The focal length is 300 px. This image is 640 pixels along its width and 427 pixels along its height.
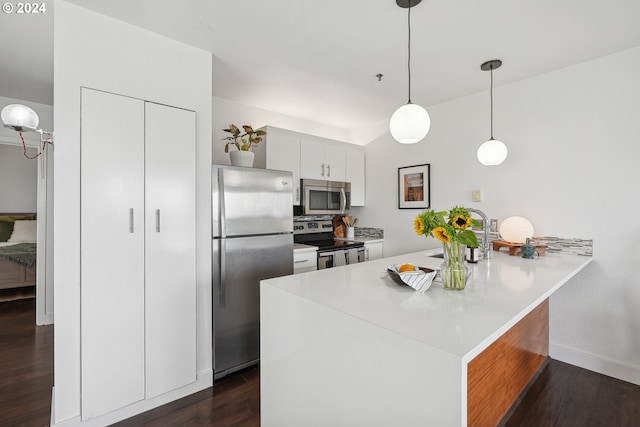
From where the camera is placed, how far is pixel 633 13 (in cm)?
178

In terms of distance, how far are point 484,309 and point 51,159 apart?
4.49 meters

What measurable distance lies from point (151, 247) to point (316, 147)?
2.21 metres

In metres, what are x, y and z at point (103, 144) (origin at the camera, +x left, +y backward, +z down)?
(1.28, -1.76, -0.41)

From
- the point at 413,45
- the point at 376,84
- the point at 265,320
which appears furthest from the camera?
the point at 376,84

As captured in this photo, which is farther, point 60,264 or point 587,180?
point 587,180

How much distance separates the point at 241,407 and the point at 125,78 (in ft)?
7.32

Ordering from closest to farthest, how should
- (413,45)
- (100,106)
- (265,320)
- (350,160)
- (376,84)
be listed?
(265,320) < (100,106) < (413,45) < (376,84) < (350,160)

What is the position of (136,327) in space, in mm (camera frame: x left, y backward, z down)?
(1156, -1872, 718)

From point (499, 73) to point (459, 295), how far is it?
7.36 ft

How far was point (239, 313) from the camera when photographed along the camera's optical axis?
7.73 ft

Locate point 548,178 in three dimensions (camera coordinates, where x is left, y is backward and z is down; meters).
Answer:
(-1.96, -2.55, -0.30)

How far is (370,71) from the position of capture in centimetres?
255

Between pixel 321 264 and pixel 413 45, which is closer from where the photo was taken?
pixel 413 45

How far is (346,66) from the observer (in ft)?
8.07

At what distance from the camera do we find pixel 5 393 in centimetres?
205

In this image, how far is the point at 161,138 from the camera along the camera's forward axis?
6.44 ft

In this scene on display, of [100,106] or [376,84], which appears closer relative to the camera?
[100,106]

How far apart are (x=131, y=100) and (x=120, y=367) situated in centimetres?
165

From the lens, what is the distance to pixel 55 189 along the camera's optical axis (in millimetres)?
1635

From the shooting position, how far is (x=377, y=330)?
0.94 metres

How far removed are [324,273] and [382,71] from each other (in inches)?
73.1

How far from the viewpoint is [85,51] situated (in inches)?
68.2
